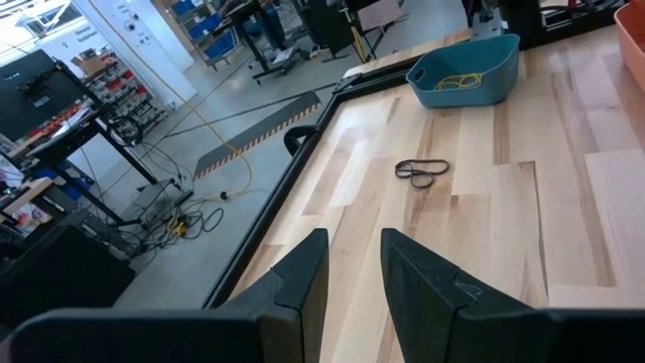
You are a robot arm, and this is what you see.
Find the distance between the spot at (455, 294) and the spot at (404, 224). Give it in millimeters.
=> Just about 332 millimetres.
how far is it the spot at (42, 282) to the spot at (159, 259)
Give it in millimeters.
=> roughly 658 millimetres
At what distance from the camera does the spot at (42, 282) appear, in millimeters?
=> That's 1948 millimetres.
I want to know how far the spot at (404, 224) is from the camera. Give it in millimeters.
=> That's 387 millimetres.
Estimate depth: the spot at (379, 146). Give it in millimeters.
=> 532 millimetres or so.
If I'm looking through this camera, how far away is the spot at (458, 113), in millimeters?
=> Looks like 496 millimetres.
